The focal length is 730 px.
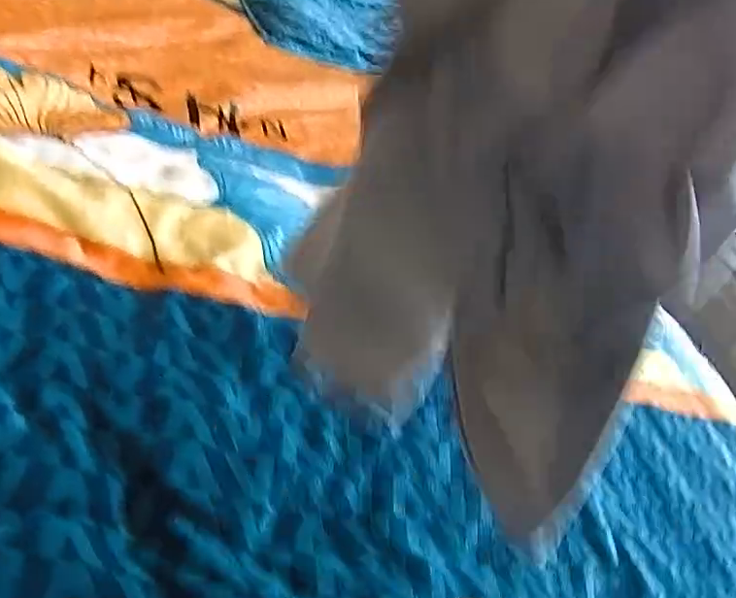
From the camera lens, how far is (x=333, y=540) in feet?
1.261

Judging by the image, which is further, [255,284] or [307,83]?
[307,83]

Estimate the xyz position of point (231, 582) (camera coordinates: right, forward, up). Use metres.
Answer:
(-0.065, 0.322, -0.135)

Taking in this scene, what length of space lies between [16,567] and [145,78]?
2.117 feet

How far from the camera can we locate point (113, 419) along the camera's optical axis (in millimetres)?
374

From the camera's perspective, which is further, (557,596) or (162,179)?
(162,179)

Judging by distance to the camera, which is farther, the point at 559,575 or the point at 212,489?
the point at 559,575

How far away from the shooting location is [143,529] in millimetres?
334

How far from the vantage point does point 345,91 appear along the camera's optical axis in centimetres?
111.4

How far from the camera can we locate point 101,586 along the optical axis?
0.933ft

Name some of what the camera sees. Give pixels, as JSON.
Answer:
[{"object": "pale grey garment", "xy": [564, 167]}]

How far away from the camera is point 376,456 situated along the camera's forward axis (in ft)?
1.514

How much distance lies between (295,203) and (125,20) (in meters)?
0.469

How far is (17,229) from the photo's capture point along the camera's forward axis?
0.455 meters

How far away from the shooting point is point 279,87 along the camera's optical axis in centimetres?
96.4

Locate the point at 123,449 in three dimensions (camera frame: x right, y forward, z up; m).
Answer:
(-0.130, 0.362, -0.078)

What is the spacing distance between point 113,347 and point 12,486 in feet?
0.429

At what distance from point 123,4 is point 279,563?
921 millimetres
